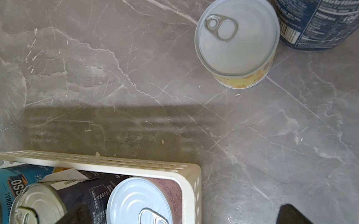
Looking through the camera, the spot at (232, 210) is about 237 mm away.
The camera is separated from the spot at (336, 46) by 206 mm.
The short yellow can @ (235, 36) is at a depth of 184 mm.
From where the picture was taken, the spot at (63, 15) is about 340 mm away.
